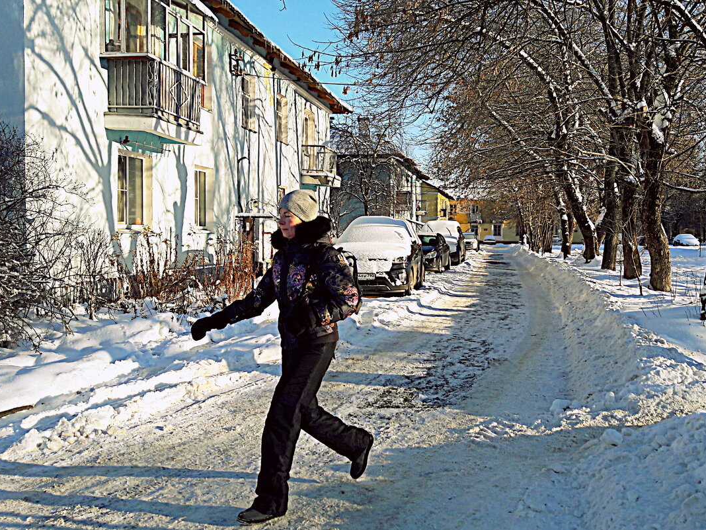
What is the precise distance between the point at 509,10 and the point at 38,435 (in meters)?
9.34

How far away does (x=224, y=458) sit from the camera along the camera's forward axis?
14.5 ft

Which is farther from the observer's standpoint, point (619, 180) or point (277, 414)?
point (619, 180)

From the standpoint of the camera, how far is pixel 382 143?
108 feet

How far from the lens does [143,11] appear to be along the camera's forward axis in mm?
12459

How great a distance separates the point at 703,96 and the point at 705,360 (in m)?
9.32

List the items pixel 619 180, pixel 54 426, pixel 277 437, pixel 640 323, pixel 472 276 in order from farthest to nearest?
pixel 472 276, pixel 619 180, pixel 640 323, pixel 54 426, pixel 277 437

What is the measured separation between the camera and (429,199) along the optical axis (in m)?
73.9

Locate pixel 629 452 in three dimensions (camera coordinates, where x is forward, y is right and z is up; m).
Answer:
(3.99, 1.78, -1.20)

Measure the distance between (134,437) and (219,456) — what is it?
2.74 ft

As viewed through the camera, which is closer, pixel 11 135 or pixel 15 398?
pixel 15 398

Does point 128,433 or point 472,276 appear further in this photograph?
point 472,276

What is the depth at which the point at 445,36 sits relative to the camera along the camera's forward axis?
9270 millimetres

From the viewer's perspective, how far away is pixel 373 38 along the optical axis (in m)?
9.33

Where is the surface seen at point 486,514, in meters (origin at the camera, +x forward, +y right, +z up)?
(3.53, 0.76, -1.42)

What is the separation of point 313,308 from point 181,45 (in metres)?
12.1

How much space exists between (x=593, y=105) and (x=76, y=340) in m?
12.2

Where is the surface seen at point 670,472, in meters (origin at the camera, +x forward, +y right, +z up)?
(3.42, 1.75, -1.14)

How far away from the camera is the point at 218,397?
6.07 m

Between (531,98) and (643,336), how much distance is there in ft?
28.8

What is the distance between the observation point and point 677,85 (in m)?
12.0

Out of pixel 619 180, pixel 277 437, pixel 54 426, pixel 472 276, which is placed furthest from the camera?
pixel 472 276

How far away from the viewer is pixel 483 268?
28.3m
